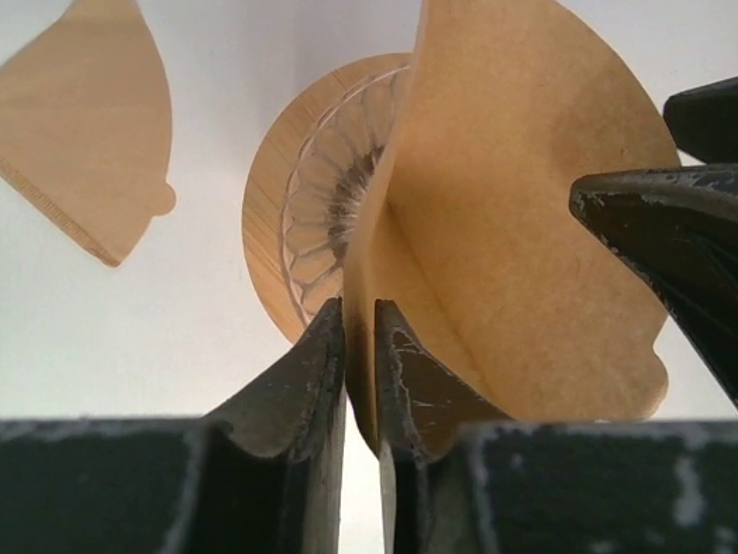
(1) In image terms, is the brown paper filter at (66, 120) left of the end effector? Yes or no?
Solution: yes
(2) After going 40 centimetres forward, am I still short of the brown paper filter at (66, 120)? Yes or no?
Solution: no
